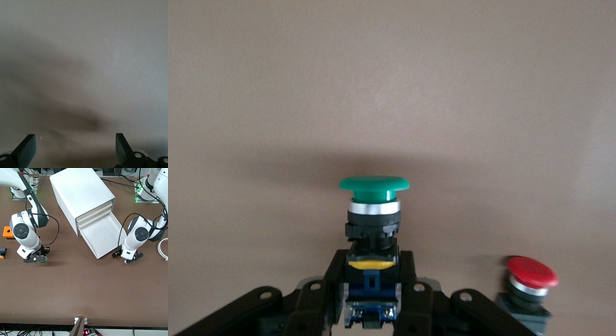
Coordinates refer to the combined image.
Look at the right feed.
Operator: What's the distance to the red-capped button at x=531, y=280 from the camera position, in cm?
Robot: About 22.0 cm.
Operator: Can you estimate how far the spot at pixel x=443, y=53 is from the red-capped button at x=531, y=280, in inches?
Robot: About 7.9 in.
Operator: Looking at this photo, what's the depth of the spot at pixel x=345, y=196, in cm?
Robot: About 23.7 cm.
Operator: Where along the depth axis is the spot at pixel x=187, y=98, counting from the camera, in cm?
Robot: About 22.3 cm.
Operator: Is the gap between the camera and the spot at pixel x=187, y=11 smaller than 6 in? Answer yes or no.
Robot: No.
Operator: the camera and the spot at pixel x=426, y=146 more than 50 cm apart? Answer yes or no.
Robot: No.
